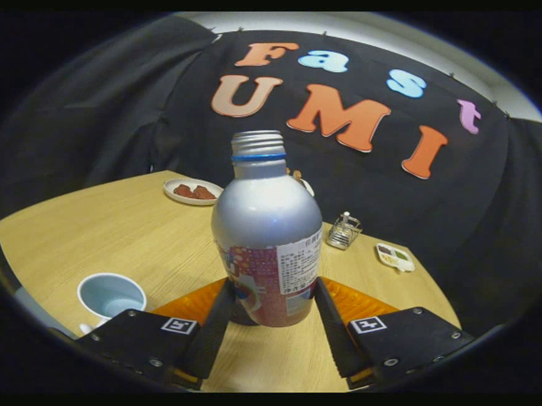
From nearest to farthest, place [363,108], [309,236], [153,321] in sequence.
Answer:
[153,321]
[309,236]
[363,108]

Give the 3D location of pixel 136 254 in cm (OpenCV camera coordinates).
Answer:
(-26.0, 11.5, 31.2)

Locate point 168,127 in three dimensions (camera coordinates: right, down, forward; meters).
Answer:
(-0.541, -0.464, 0.894)

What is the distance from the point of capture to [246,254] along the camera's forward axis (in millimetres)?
102

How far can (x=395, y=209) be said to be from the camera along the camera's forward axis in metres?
0.743

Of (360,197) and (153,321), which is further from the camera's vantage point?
(360,197)

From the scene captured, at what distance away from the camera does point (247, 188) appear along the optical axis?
0.341ft

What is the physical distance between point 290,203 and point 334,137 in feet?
2.416

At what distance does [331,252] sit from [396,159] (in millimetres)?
510

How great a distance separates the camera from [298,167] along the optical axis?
0.809 meters

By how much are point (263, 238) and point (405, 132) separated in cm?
85.3

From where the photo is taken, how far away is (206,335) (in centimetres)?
7.0

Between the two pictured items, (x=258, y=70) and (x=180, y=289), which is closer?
(x=180, y=289)

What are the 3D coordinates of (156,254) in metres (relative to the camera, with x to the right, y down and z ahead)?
(-0.224, 0.115, 0.336)

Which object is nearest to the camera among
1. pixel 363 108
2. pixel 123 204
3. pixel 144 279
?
pixel 144 279

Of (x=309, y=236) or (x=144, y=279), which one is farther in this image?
(x=144, y=279)

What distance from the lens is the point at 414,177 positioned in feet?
2.231

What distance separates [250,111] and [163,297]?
2.729ft

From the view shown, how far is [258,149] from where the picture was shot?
0.100m

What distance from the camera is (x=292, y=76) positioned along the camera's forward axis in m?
0.686

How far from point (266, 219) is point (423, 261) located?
106.4cm

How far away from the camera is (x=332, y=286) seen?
12.8 cm

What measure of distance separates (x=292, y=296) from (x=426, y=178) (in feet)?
2.866
